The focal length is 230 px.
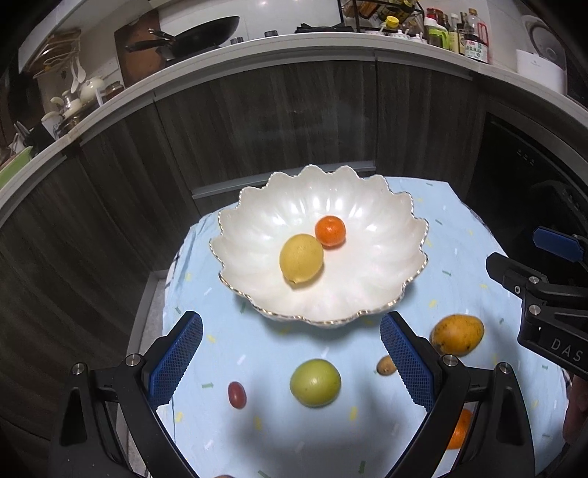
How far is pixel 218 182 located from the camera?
2.100 ft

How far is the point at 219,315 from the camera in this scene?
0.277 meters

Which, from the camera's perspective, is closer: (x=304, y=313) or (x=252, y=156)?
(x=304, y=313)

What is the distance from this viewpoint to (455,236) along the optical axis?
310mm

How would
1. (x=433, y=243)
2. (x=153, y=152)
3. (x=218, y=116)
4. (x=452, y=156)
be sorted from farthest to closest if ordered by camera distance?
(x=452, y=156), (x=153, y=152), (x=218, y=116), (x=433, y=243)

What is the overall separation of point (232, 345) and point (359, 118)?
603mm

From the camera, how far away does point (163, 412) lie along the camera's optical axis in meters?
0.184

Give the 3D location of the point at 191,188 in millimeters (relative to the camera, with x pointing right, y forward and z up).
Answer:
(-313, 643, 194)

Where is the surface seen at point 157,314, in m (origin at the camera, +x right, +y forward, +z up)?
(-0.600, 0.858, -0.290)

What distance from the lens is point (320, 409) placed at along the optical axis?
0.613 feet

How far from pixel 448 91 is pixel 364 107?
297 mm

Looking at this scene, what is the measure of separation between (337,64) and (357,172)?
1.086 feet

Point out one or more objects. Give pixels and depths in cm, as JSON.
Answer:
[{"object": "white scalloped bowl", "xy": [257, 228], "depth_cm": 35.5}, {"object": "small brownish fruit", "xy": [385, 365], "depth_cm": 19.5}, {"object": "green fruit", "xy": [315, 382], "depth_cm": 17.4}, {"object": "tangerine", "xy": [330, 231], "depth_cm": 30.9}, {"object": "pale blue tablecloth", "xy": [235, 331], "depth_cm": 26.0}, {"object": "mango", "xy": [456, 334], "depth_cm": 18.3}]

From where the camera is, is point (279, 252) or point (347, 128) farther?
point (347, 128)

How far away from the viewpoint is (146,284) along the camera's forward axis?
34.52 inches

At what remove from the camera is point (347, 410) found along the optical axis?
0.181 m

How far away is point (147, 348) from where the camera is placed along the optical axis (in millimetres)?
743

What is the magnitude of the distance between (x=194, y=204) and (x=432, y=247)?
679 millimetres
